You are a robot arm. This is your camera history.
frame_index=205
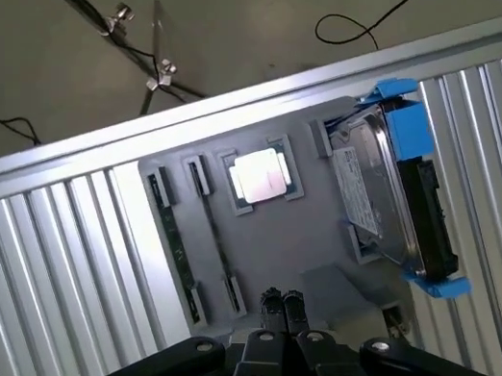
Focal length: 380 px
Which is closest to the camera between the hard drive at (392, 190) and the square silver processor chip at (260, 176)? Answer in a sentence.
Of the hard drive at (392, 190) and the square silver processor chip at (260, 176), the one in front from the camera's view is the hard drive.

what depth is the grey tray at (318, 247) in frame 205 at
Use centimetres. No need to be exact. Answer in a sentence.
The grey tray at (318, 247) in frame 205 appears at a camera distance of 34 cm.

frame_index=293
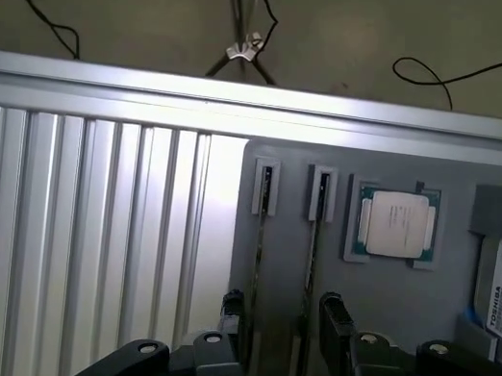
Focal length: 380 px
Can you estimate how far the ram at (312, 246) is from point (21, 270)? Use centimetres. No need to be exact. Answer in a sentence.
Between point (21, 270) and the ram at (312, 246), the distance is 20 cm.

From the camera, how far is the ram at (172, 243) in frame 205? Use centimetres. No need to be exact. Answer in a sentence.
The ram at (172, 243) in frame 205 appears at a camera distance of 32 cm.

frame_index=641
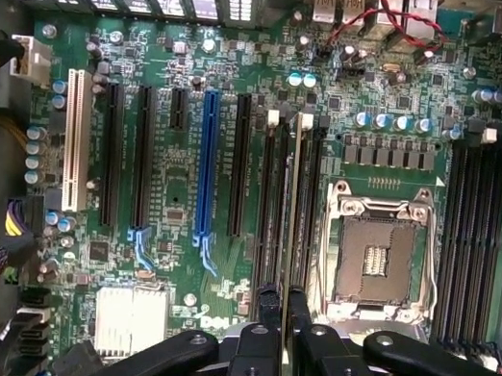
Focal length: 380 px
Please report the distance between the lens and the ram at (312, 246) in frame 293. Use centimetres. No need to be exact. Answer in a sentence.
From the lens, the ram at (312, 246) in frame 293 is about 25 cm away.

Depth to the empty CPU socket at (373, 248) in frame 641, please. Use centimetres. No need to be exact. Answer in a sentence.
Measured from the camera, the empty CPU socket at (373, 248) in frame 641 is 25 cm away.

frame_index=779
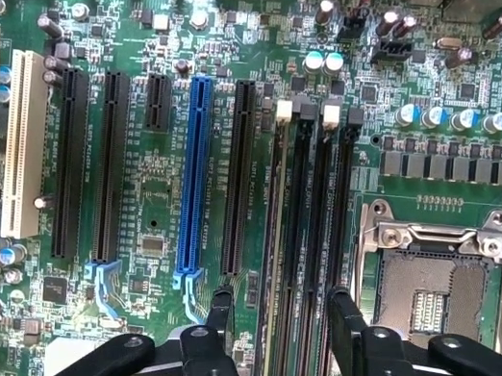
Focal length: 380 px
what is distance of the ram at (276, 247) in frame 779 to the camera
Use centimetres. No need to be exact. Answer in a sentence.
The z-distance from the camera to the ram at (276, 247) in frame 779 is 18 cm.

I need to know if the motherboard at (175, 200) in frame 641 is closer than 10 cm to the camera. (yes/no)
no

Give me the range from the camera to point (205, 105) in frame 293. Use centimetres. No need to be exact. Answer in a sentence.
In camera coordinates, point (205, 105) in frame 293 has a depth of 26 cm.

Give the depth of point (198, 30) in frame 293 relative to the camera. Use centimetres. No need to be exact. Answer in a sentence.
The distance from the camera to point (198, 30) in frame 293 is 108 cm.

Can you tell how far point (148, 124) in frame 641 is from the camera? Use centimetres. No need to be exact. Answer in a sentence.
The depth of point (148, 124) in frame 641 is 23 cm.

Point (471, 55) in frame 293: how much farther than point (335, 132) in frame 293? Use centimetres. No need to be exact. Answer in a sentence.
The extra depth of point (471, 55) in frame 293 over point (335, 132) in frame 293 is 86 cm.

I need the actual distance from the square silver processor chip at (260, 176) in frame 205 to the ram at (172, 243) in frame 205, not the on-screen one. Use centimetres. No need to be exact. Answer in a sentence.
The straight-line distance between the square silver processor chip at (260, 176) in frame 205 and the ram at (172, 243) in frame 205 is 9 cm.

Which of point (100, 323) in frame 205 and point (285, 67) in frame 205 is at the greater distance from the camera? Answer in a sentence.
Comparing how far point (100, 323) in frame 205 and point (285, 67) in frame 205 are from the camera, the farther is point (285, 67) in frame 205.

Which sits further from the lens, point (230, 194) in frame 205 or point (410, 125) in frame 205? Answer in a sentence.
Measured from the camera, the farther of point (410, 125) in frame 205 and point (230, 194) in frame 205 is point (230, 194) in frame 205.

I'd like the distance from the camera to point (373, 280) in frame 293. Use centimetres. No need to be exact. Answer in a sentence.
Relative to the camera, point (373, 280) in frame 293 sits at a depth of 26 cm.

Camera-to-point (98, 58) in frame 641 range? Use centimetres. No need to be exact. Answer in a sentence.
The distance from the camera to point (98, 58) in frame 641 is 24 cm.

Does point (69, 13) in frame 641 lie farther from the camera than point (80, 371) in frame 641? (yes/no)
yes

